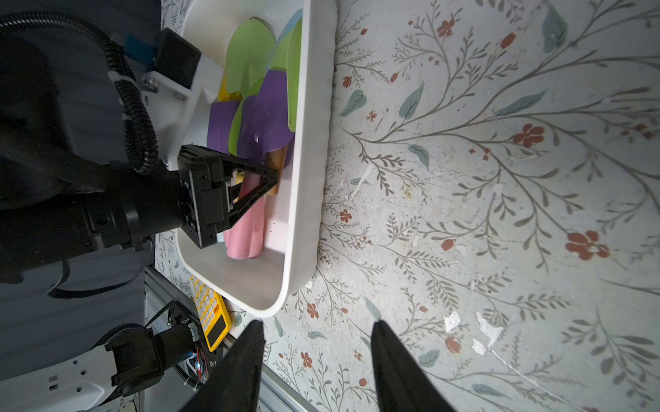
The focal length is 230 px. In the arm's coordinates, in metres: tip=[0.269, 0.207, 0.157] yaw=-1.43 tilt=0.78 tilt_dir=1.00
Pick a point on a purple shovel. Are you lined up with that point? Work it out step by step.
Purple shovel: at (265, 121)
Going straight down, the gripper lands at: (417, 264)
Gap right in the picture ≈ -0.153 m
Gap up in the picture ≈ 0.140 m
Picture right, in the arm's axes = (cos(yaw), sin(yaw)) = (cos(-1.43), sin(-1.43)) = (0.140, -0.990)
Picture up, in the arm's axes = (-sin(yaw), cos(yaw)) = (0.990, 0.140)
Move = gap right · picture right + gap up · picture up = -0.153 · (0.140, -0.990) + 0.140 · (0.990, 0.140) = (0.117, 0.171) m
Goal = tip + move = (0.269, 0.207) + (0.117, 0.171) = (0.386, 0.378) m
Length of the move = √(0.117² + 0.171²) = 0.207 m
Lined up (within 0.02 m)? 0.207 ≥ 0.02, so no
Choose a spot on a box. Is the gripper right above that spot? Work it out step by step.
Box: at (313, 143)
Going straight down, the gripper lands at: (417, 264)
Gap right in the picture ≈ -0.083 m
Gap up in the picture ≈ 0.106 m
Picture right, in the arm's axes = (cos(yaw), sin(yaw)) = (cos(-1.43), sin(-1.43)) = (0.140, -0.990)
Picture up, in the arm's axes = (-sin(yaw), cos(yaw)) = (0.990, 0.140)
Move = gap right · picture right + gap up · picture up = -0.083 · (0.140, -0.990) + 0.106 · (0.990, 0.140) = (0.093, 0.097) m
Goal = tip + move = (0.269, 0.207) + (0.093, 0.097) = (0.362, 0.304) m
Length of the move = √(0.093² + 0.097²) = 0.134 m
Lined up (within 0.02 m)? 0.134 ≥ 0.02, so no
